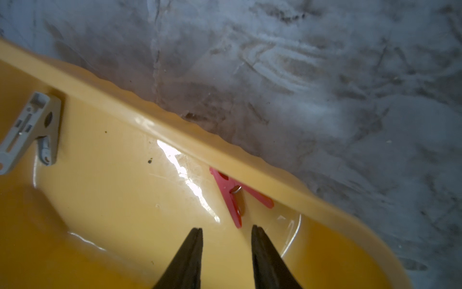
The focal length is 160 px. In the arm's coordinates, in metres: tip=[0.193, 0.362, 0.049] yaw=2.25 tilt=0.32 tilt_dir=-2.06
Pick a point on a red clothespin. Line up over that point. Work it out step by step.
Red clothespin: at (230, 186)
Going straight down, the gripper lands at: (233, 210)
Error right in the image ≈ -0.003 m
Error up in the image ≈ 0.019 m
Image right, in the arm's axes = (cos(yaw), sin(yaw)) = (cos(2.25), sin(2.25)) = (-0.628, 0.778)
Image up, in the arm's axes = (-sin(yaw), cos(yaw)) = (-0.778, -0.628)
Move = error right × image right + error up × image up = -0.003 × (-0.628, 0.778) + 0.019 × (-0.778, -0.628) = (-0.013, -0.014) m
Target = tip + move = (0.193, 0.362) + (-0.013, -0.014) = (0.180, 0.348) m
Distance to move = √((-0.013)² + (-0.014)²) = 0.019 m
Lined up before the move (within 0.02 m)? 0.019 < 0.02, so yes
